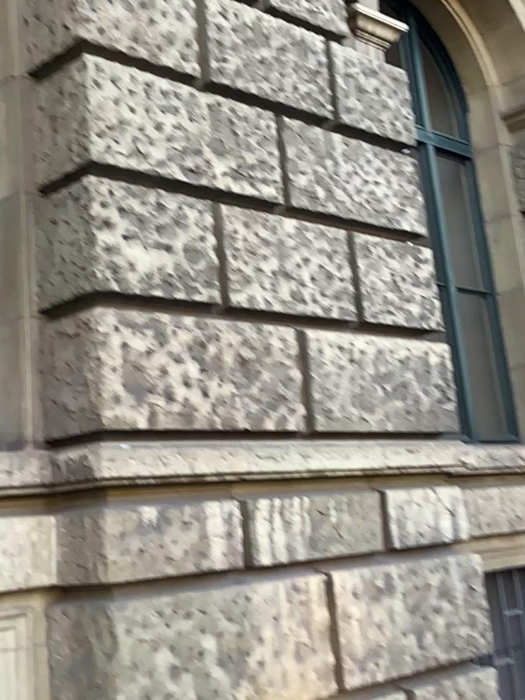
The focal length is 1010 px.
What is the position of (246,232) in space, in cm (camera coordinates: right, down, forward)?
(-7, -50, 428)

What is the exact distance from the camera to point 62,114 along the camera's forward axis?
384 centimetres

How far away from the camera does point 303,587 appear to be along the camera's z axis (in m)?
4.11

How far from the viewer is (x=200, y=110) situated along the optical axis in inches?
166

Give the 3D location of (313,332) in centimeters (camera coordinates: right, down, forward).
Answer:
(22, -8, 447)

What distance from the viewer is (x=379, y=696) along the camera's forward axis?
14.2 ft

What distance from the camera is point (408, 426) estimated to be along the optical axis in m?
4.84

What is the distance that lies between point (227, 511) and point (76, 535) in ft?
2.01

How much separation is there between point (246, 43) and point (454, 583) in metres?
2.69

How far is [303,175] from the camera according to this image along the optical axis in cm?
464

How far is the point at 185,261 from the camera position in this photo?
3983 mm

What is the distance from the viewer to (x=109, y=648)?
3502 millimetres

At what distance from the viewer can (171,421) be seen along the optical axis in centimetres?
376

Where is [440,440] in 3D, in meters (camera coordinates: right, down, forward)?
(0.87, 0.44, 5.05)
